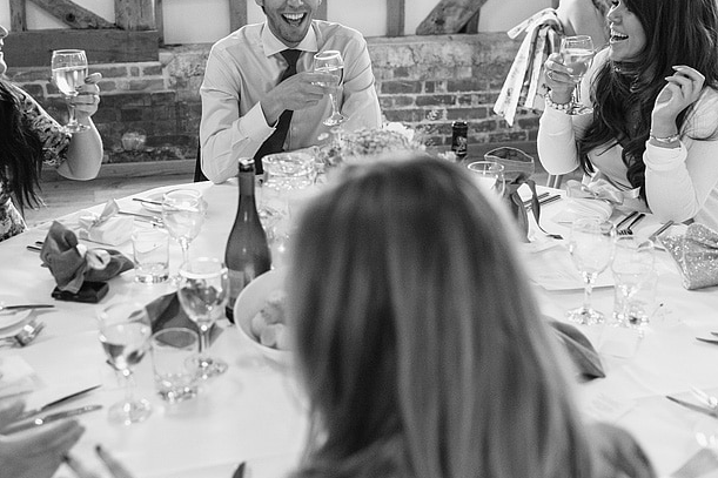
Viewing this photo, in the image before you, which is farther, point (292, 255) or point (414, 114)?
point (414, 114)

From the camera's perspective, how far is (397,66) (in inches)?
208

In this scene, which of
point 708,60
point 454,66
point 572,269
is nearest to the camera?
point 572,269

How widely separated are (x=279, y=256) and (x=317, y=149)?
1.40 ft

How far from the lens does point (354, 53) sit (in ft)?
9.89

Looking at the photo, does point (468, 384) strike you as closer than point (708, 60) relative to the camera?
Yes

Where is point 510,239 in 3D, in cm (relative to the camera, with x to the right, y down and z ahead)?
(14, 0, 85)

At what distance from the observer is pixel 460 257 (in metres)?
0.81

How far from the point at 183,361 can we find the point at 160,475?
225mm

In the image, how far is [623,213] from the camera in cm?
234

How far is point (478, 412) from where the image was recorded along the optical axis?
0.81m

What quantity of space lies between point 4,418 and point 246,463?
356 millimetres

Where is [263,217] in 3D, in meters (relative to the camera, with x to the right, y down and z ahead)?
(-0.21, -0.05, 1.95)

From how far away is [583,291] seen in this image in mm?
1847

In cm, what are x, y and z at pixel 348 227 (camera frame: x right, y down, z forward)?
(-1, -1, 81)

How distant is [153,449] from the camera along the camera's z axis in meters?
1.28

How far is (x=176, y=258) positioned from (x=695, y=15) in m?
1.59

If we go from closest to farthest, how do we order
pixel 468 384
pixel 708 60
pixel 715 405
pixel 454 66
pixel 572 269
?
pixel 468 384 < pixel 715 405 < pixel 572 269 < pixel 708 60 < pixel 454 66

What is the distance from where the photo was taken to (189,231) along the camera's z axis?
6.03 ft

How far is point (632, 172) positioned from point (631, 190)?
0.11 metres

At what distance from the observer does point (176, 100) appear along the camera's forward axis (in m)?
5.03

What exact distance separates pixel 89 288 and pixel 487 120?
4.13m

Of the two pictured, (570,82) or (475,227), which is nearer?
(475,227)
